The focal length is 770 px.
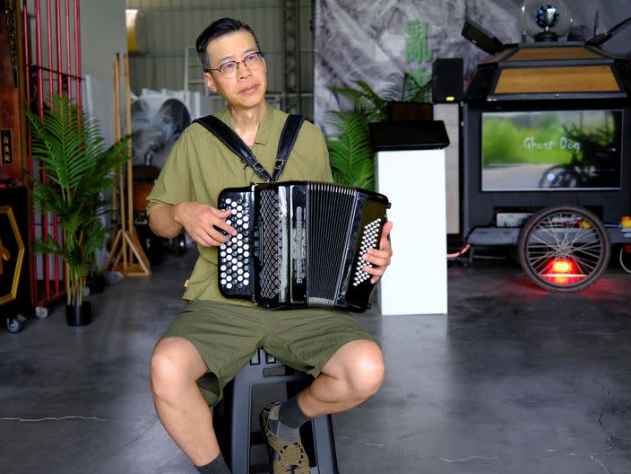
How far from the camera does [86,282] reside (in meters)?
5.60

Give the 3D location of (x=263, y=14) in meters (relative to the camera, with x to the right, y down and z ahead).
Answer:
(-1.01, -4.36, 15.20)

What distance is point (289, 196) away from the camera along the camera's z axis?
2.08 meters

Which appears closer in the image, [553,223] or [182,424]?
[182,424]

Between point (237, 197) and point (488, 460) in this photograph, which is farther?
point (488, 460)

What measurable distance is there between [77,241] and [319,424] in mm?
2913

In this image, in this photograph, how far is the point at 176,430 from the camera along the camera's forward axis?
6.49 ft

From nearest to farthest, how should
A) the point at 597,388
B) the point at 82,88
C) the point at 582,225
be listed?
the point at 597,388 < the point at 582,225 < the point at 82,88

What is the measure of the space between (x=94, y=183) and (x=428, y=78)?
3836mm

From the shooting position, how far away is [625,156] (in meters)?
5.58

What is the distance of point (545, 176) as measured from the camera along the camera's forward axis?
5.65 meters

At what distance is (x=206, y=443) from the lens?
2.00 metres

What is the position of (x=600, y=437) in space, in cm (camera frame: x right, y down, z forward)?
(101, 71, 271)

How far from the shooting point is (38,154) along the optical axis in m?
4.86

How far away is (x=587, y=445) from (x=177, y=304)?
312cm

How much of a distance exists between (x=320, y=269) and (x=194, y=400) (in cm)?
49

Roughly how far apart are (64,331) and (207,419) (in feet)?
8.74

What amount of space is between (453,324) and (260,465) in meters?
2.12

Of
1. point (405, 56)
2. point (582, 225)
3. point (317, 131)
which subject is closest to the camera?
point (317, 131)

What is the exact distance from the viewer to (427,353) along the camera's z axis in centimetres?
383

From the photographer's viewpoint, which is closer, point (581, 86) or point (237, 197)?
point (237, 197)

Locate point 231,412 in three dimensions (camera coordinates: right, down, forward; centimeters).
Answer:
(-24, 50, 220)

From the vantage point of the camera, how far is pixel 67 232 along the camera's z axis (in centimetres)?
462
